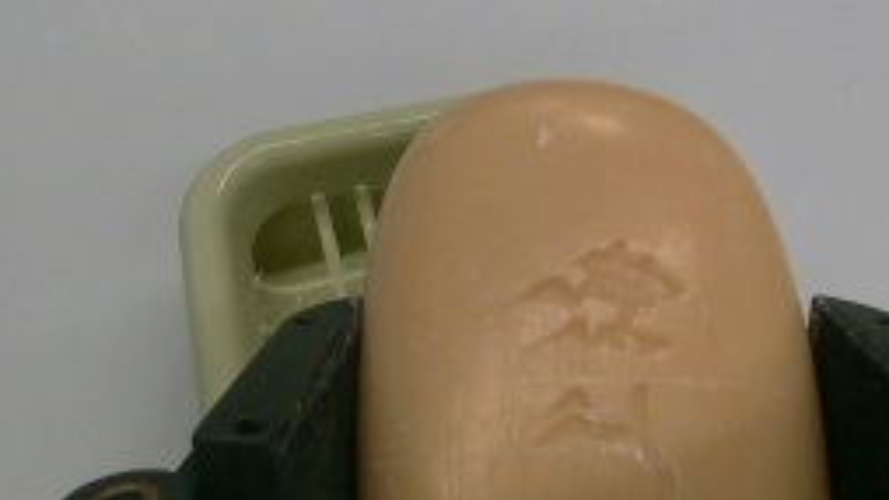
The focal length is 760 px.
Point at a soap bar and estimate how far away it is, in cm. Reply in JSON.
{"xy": [593, 473], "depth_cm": 7.7}
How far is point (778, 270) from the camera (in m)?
0.093
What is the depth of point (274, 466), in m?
0.067
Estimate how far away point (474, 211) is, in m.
0.088
